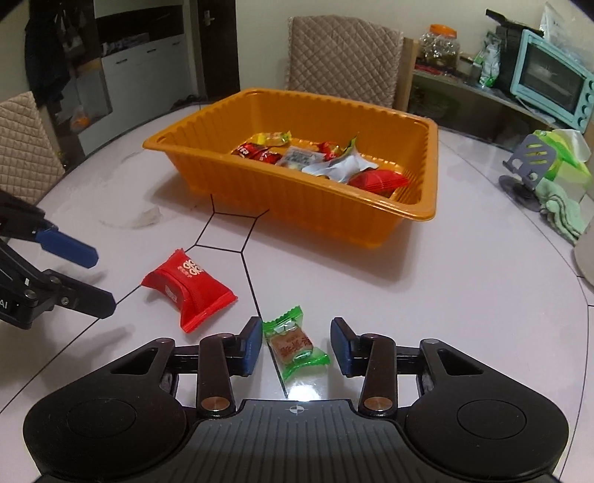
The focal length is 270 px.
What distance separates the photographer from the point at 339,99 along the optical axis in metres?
0.323

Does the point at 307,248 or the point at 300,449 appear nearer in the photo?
the point at 300,449

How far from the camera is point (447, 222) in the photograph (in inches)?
10.39

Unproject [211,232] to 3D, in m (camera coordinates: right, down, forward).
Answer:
(-0.079, -0.022, 0.248)

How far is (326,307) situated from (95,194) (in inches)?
13.17

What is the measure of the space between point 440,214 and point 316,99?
218 mm

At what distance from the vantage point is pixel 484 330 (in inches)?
7.10

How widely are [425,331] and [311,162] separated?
0.655 ft

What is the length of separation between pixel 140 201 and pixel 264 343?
0.744 ft

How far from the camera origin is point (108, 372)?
6.0cm

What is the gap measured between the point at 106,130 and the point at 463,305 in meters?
2.434

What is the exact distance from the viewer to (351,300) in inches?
7.97

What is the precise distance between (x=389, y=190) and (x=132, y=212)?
0.270 metres

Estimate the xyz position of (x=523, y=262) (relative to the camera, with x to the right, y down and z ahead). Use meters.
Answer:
(0.247, 0.006, 0.228)

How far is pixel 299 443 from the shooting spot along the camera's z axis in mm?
45

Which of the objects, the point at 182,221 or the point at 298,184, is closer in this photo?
the point at 298,184

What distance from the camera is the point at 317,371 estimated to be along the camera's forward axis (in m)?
0.167

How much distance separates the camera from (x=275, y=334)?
16.8cm

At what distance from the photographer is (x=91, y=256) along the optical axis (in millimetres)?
188

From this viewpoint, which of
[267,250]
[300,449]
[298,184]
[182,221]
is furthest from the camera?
[182,221]

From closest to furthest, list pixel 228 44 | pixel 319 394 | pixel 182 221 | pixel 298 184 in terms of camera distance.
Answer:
pixel 319 394
pixel 298 184
pixel 182 221
pixel 228 44

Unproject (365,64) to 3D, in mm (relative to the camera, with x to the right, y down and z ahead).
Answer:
(257, -718, 830)

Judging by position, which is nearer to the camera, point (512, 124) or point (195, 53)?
point (512, 124)
